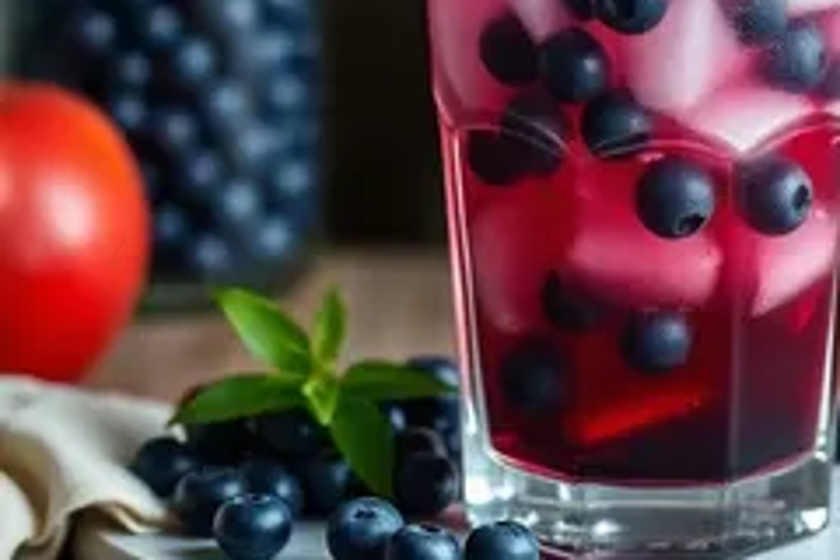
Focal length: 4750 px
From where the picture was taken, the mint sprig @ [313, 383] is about 89.0cm away.
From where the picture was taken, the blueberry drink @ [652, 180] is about 83.1cm away.
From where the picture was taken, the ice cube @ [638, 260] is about 84.0cm away.
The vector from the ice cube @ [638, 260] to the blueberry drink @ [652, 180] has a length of 1.7cm.
